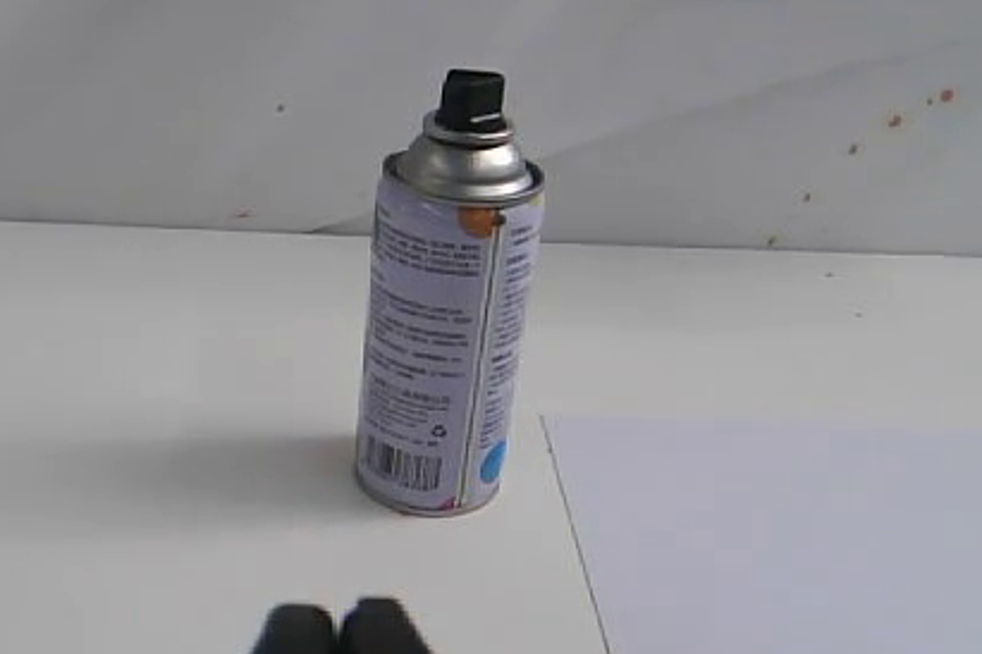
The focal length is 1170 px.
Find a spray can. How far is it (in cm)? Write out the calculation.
Pixel: (445, 328)
Edges: (425, 514), (474, 70)
Apparent size = √((474 − 425)² + (514 − 70)²) = 447 px
True size ≈ 16.5 cm
Depth = focal length × true size ÷ apparent size = 1170 × 16.5 ÷ 447 = 43.2 cm
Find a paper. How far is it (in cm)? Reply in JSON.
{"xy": [835, 602], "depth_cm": 42.7}
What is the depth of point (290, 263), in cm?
65.6
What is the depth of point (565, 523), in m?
0.459
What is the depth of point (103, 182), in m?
0.677
